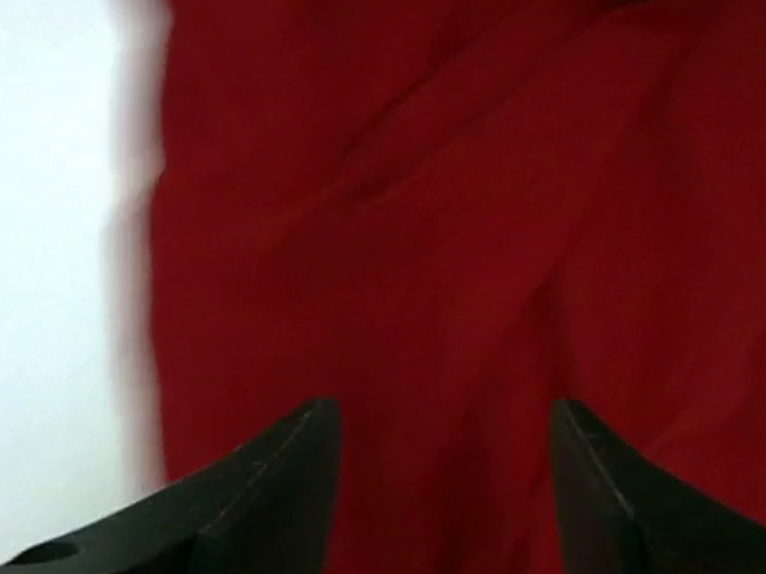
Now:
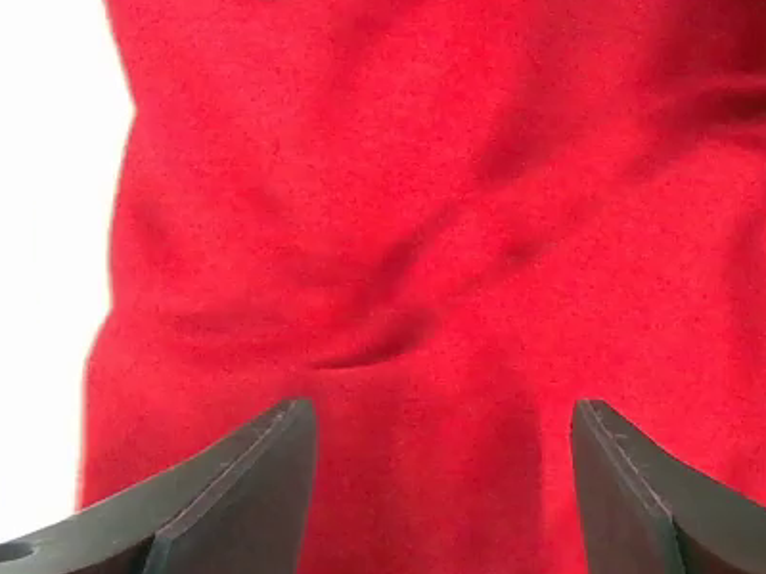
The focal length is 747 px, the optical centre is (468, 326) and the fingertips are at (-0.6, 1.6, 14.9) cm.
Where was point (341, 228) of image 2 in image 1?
[329, 110]
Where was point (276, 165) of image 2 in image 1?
[279, 57]
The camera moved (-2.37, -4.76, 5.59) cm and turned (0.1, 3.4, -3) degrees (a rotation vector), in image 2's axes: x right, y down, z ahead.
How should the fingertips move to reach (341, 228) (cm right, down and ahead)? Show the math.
In image 1: (329, 110)
Lens distortion: small
Corrected for the turn = (329, 110) rotated by (-0.1, -3.4, 3) degrees = (294, 100)
Parallax in y = 100 - 228 = -128 px
Pixels from centre = 100 - 326 = -226 px
Depth = (focal length * move down - pixels from centre * move ahead) / parallax = (747 * (-4.76) - (-226) * 5.59) / (-128) = (-3555.72 - (-1263.34)) / (-128) = -2292.38 / (-128) = 17.9 cm
Right of the camera = (x - centre x) * depth / focal length = (341 - 468) * 17.9 / 747 = -3.0 cm
Down from the camera = (y - centre y) * depth / focal length = (228 - 326) * 17.9 / 747 = -2.3 cm
Offset = (right, down, depth) - fingertips = (-3.0, -2.3, 17.9) - (-0.6, 1.6, 14.9) = (-2.4, -3.9, 3.0) cm
Between the fingers? no
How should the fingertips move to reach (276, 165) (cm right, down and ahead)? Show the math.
In image 1: (279, 57)
Lens distortion: small
Corrected for the turn = (279, 57) rotated by (-0.1, -3.4, 3) degrees = (246, 43)
Parallax in y = 43 - 165 = -122 px
Pixels from centre = 43 - 326 = -283 px
Depth = (focal length * move down - pixels from centre * move ahead) / parallax = (747 * (-4.76) - (-283) * 5.59) / (-122) = (-3555.72 - (-1581.97)) / (-122) = -1973.75 / (-122) = 16.2 cm
Right of the camera = (x - centre x) * depth / focal length = (276 - 468) * 16.2 / 747 = -4.2 cm
Down from the camera = (y - centre y) * depth / focal length = (165 - 326) * 16.2 / 747 = -3.5 cm
Offset = (right, down, depth) - fingertips = (-4.2, -3.5, 16.2) - (-0.6, 1.6, 14.9) = (-3.6, -5.1, 1.3) cm
Between the fingers? no
